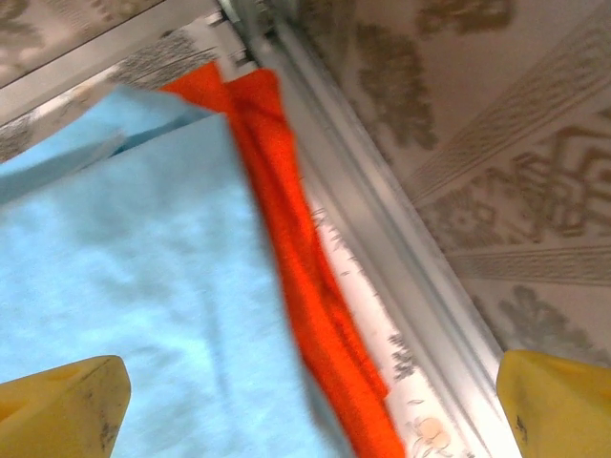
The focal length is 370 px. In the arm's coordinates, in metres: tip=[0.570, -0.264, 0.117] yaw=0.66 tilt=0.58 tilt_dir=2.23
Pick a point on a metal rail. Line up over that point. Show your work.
Metal rail: at (401, 239)
Spot straight below the gripper: (310, 334)
Gap right in the picture ≈ 0.056 m
Gap up in the picture ≈ 0.048 m
Picture right, in the arm's axes = (cos(yaw), sin(yaw)) = (cos(0.66), sin(0.66)) = (0.790, 0.613)
Picture up, in the arm's axes = (-sin(yaw), cos(yaw)) = (-0.613, 0.790)
Move = gap right × picture right + gap up × picture up = 0.056 × (0.790, 0.613) + 0.048 × (-0.613, 0.790) = (0.015, 0.072) m
Target = tip + move = (0.570, -0.264) + (0.015, 0.072) = (0.585, -0.192) m
Length of the move = √(0.015² + 0.072²) = 0.074 m
Lined up before moving (within 0.02 m)? 0.074 ≥ 0.02, so no
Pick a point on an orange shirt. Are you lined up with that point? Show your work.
Orange shirt: at (305, 277)
Spot straight below the gripper: (310, 334)
Gap right in the picture ≈ -0.002 m
Gap up in the picture ≈ 0.025 m
Picture right, in the arm's axes = (cos(yaw), sin(yaw)) = (cos(0.66), sin(0.66)) = (0.790, 0.613)
Picture up, in the arm's axes = (-sin(yaw), cos(yaw)) = (-0.613, 0.790)
Move = gap right × picture right + gap up × picture up = -0.002 × (0.790, 0.613) + 0.025 × (-0.613, 0.790) = (-0.017, 0.019) m
Target = tip + move = (0.570, -0.264) + (-0.017, 0.019) = (0.553, -0.245) m
Length of the move = √((-0.017)² + 0.019²) = 0.025 m
Lined up (within 0.02 m)? 0.025 ≥ 0.02, so no
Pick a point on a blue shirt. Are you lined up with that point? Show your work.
Blue shirt: at (124, 267)
Spot straight below the gripper: (310, 334)
Gap right in the picture ≈ -0.073 m
Gap up in the picture ≈ 0.029 m
Picture right, in the arm's axes = (cos(yaw), sin(yaw)) = (cos(0.66), sin(0.66)) = (0.790, 0.613)
Picture up, in the arm's axes = (-sin(yaw), cos(yaw)) = (-0.613, 0.790)
Move = gap right × picture right + gap up × picture up = -0.073 × (0.790, 0.613) + 0.029 × (-0.613, 0.790) = (-0.075, -0.022) m
Target = tip + move = (0.570, -0.264) + (-0.075, -0.022) = (0.495, -0.286) m
Length of the move = √((-0.075)² + (-0.022)²) = 0.078 m
Lined up (within 0.02 m)? 0.078 ≥ 0.02, so no
